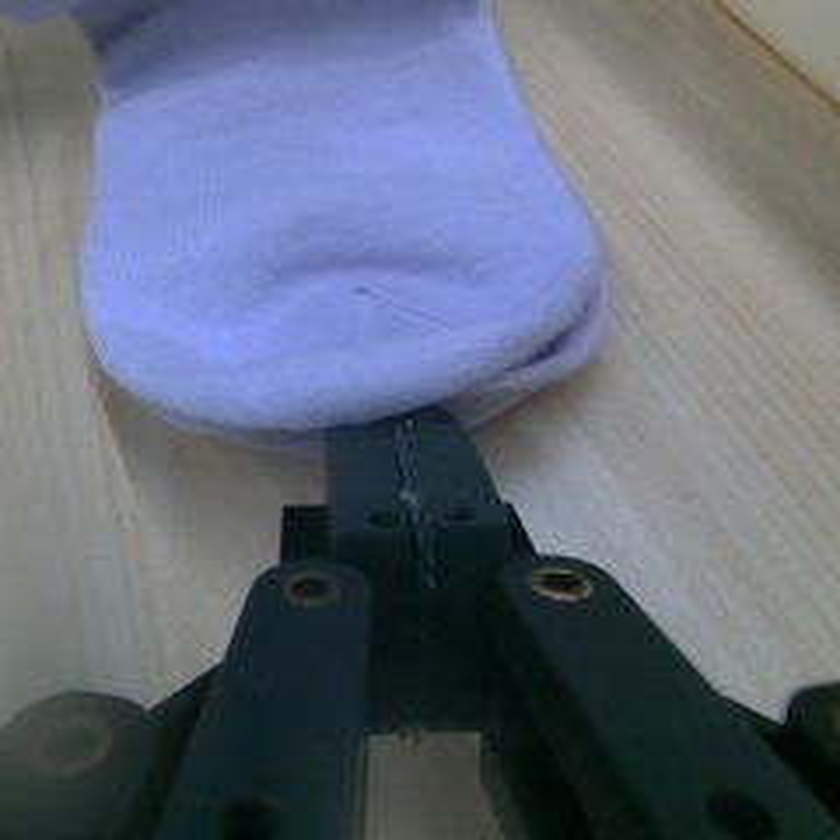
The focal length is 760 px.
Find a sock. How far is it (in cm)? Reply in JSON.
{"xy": [341, 260], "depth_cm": 11.5}
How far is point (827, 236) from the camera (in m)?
0.127
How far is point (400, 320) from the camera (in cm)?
10.3
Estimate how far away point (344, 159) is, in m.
0.131
